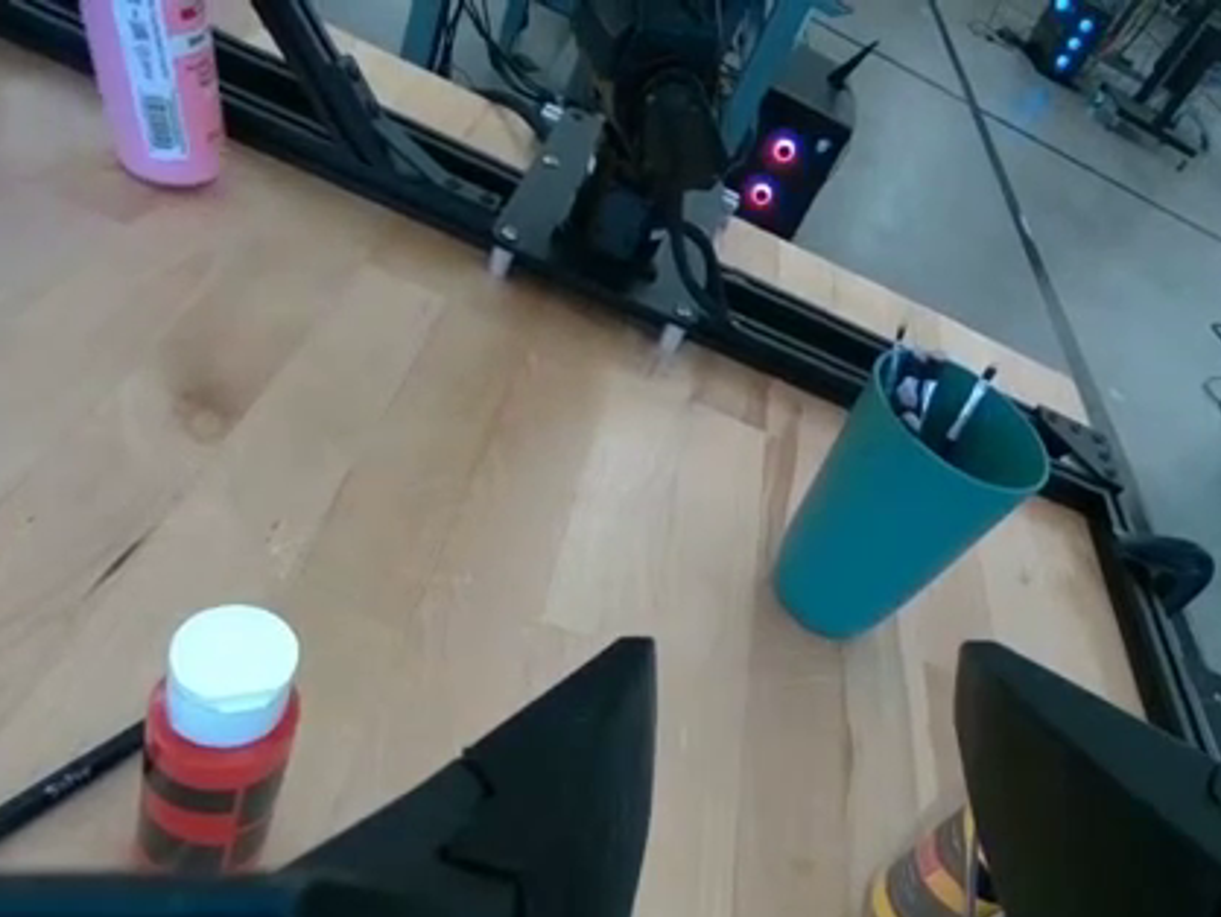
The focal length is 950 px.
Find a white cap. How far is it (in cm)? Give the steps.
Pixel: (238, 643)
Edges: (232, 605), (232, 746)
Span in the image = 746 - 605 = 141 px
Real span ≈ 3.2 cm
Distance = focal length × real span / span in the image = 950 × 3.2 / 141 = 21.6 cm
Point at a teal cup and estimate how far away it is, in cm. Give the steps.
Pixel: (898, 509)
Edges: (824, 465), (970, 544)
Span in the image = √((970 - 824)² + (544 - 465)²) = 166 px
Real span ≈ 7.1 cm
Distance = focal length × real span / span in the image = 950 × 7.1 / 166 = 40.6 cm
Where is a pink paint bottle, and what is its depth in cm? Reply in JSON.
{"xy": [165, 112], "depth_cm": 43.1}
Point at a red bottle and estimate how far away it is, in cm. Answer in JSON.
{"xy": [223, 702], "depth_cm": 21.1}
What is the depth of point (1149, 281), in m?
4.104
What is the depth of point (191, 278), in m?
0.433
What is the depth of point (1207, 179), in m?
5.309
